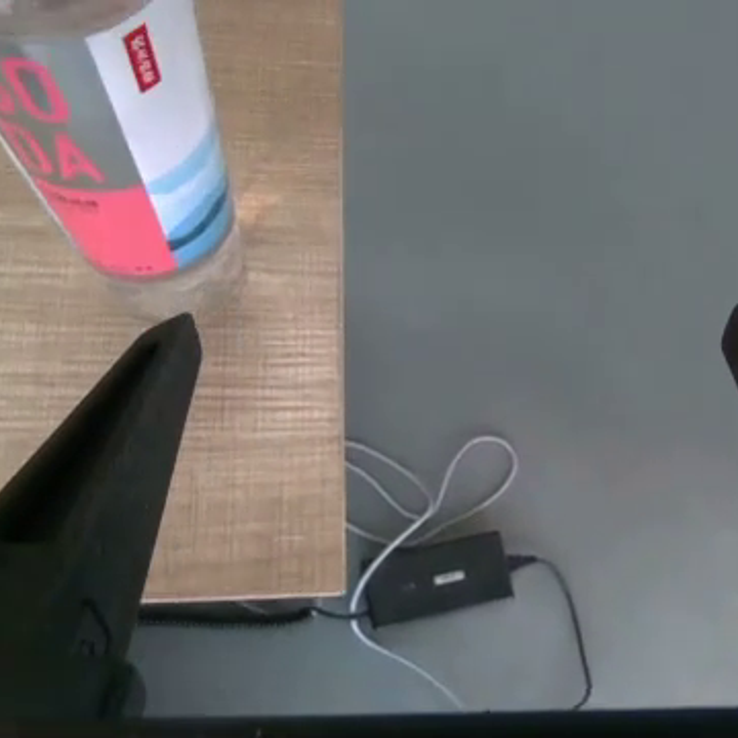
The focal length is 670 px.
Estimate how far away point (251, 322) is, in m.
0.275
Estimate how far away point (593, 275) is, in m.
1.139
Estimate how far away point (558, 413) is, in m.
1.046
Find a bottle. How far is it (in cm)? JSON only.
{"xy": [76, 72], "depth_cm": 13.9}
